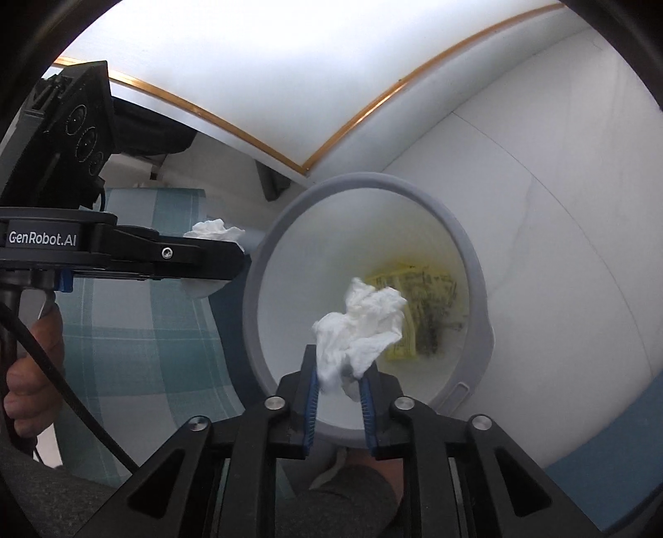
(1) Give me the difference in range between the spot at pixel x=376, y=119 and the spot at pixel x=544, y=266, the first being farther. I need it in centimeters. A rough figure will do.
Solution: About 6 cm further away.
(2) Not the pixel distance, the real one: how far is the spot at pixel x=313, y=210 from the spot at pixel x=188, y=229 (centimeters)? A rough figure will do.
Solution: Estimated: 22 cm.
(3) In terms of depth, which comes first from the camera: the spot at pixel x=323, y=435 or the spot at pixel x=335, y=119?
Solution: The spot at pixel x=323, y=435 sits closer.
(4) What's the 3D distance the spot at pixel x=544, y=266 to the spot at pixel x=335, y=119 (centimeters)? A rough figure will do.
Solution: Somewhere around 36 cm.
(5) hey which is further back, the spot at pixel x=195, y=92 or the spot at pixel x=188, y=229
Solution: The more distant is the spot at pixel x=188, y=229.
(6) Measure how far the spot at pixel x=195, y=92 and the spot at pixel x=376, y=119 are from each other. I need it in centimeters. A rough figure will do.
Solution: Best guess: 26 cm.
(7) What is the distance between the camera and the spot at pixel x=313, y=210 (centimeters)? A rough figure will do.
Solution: Roughly 22 cm.
